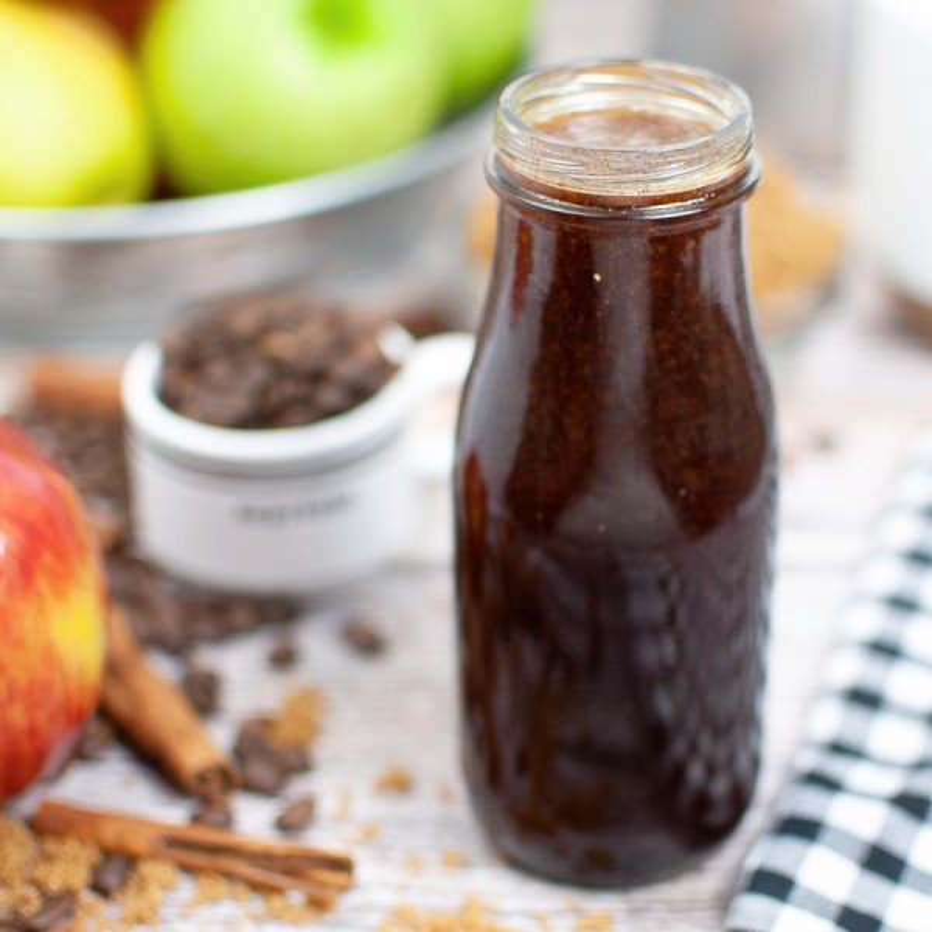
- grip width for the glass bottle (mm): 59
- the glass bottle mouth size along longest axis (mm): 46
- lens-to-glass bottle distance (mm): 446
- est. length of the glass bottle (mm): 152
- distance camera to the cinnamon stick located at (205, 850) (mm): 490
